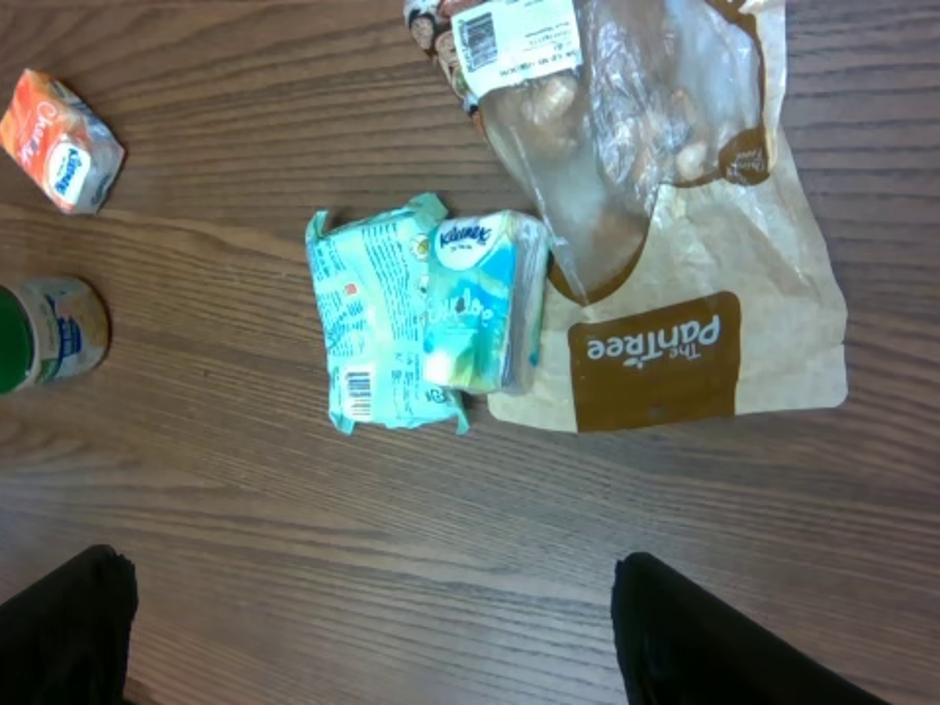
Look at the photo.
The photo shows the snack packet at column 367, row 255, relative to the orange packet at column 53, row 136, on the right.
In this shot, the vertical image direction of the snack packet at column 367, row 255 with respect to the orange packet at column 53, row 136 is down.
